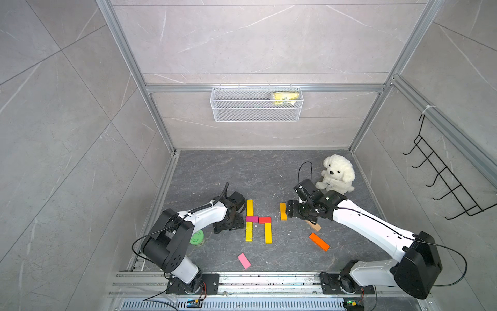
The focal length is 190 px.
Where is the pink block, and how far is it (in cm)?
(241, 257), 80.9 cm
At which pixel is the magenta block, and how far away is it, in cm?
(255, 218), 92.6 cm
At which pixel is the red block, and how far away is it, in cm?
(262, 220), 91.9 cm
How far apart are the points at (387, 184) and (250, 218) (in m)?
0.730
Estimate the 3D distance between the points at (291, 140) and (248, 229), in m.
0.633
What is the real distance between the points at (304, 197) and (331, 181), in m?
0.393
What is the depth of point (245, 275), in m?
0.783
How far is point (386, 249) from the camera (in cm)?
46.1
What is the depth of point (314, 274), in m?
0.784
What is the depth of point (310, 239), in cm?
86.8
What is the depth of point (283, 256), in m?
0.824
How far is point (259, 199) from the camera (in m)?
1.001
